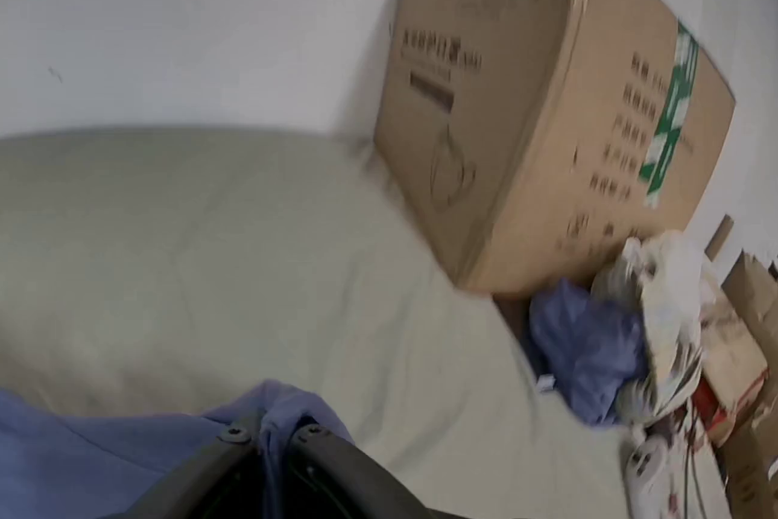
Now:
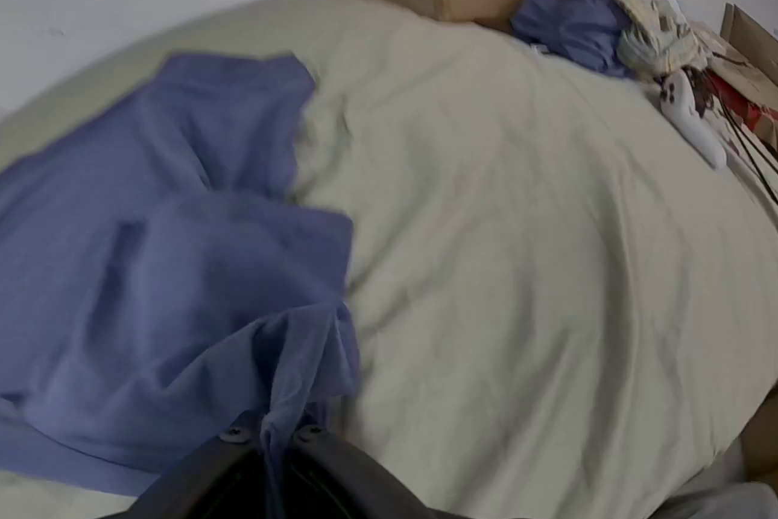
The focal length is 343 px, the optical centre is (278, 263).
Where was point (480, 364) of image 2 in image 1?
out of view
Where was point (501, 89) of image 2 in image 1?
[483, 478]
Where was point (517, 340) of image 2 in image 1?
out of view
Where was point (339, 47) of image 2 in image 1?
[339, 329]
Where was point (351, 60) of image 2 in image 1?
[346, 374]
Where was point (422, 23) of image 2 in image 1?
[438, 291]
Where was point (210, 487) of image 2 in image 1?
on the gripper
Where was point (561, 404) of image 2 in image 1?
out of view
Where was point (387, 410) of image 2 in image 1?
out of view
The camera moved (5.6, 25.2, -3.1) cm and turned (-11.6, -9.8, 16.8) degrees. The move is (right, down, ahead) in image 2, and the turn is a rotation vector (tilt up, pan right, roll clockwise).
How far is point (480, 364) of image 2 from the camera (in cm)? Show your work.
In image 1: out of view, so can't triangulate
Depth by eye: about 13.3 cm
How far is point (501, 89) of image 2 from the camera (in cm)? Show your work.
In image 1: (483, 478)
Lens distortion: too large to triangulate
Depth by eye: about 26.0 cm
